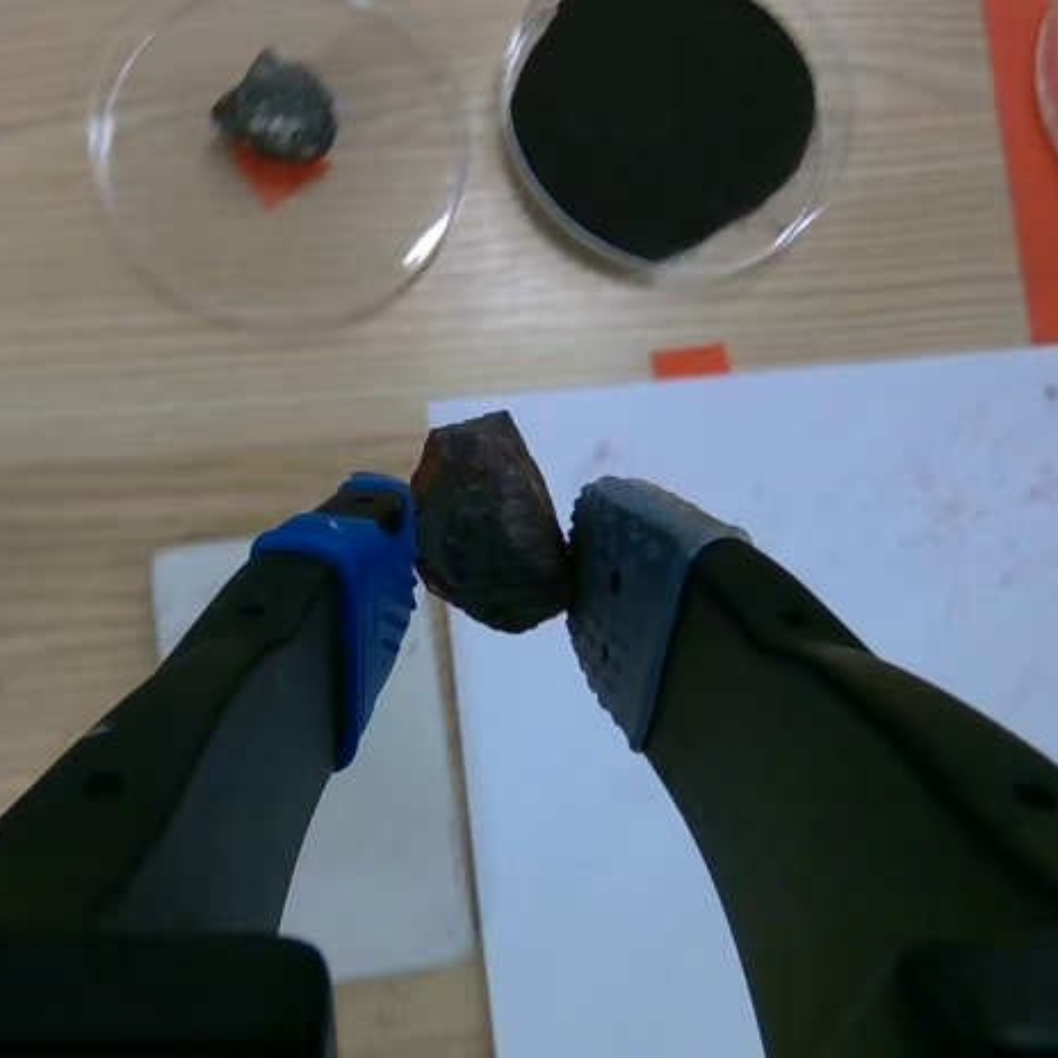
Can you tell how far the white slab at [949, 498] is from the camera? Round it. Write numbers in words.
Twenty-three centimetres

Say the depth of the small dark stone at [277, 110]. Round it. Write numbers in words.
Twenty-one centimetres

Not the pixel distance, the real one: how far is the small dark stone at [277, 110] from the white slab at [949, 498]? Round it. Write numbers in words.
Nineteen centimetres

